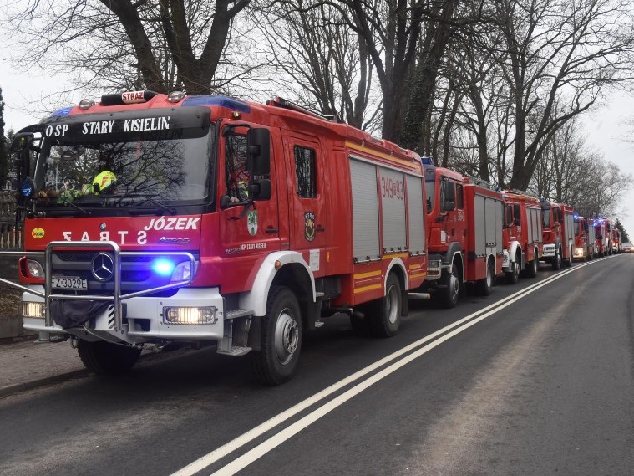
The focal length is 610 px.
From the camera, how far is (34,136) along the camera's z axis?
633 centimetres

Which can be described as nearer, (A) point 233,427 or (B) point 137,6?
(A) point 233,427

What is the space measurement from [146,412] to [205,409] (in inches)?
21.3

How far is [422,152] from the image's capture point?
86.8 feet

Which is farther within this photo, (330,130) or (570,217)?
(570,217)

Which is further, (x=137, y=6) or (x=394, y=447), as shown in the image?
(x=137, y=6)

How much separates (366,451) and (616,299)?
1317 cm

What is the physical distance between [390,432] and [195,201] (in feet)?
8.68

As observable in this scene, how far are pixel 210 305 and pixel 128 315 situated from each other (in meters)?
0.79

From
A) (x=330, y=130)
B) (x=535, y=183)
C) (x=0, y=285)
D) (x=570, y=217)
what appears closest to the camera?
(x=330, y=130)

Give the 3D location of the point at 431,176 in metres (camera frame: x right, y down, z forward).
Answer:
(2.51, -1.34, 13.37)

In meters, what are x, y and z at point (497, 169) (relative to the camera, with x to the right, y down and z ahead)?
(11.43, -4.34, 38.58)

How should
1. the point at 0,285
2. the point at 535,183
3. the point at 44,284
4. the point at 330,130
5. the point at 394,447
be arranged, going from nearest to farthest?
the point at 394,447
the point at 44,284
the point at 330,130
the point at 0,285
the point at 535,183

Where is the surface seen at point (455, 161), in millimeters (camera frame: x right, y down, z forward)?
(8149, -4467, 35835)

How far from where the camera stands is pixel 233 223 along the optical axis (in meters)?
5.83

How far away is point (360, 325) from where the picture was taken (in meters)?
9.84

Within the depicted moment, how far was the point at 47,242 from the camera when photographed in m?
6.03

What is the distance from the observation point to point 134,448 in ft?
15.4

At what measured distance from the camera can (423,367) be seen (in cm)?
751

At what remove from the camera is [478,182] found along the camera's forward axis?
1577 cm

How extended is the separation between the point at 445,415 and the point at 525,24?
20699mm

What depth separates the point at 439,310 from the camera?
13407 mm

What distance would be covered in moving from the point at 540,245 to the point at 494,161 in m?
12.9
